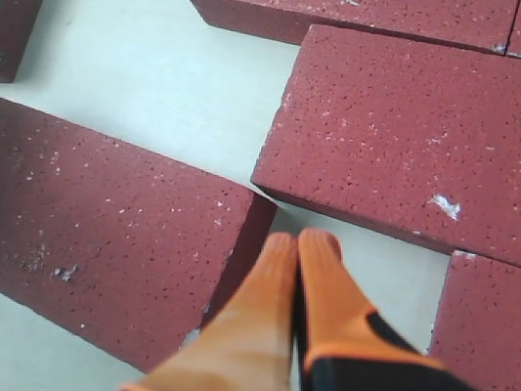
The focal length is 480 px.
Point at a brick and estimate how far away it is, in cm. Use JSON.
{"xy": [161, 238], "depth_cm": 30.0}
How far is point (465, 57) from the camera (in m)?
0.30
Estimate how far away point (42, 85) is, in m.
0.42
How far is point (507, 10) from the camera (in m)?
0.30
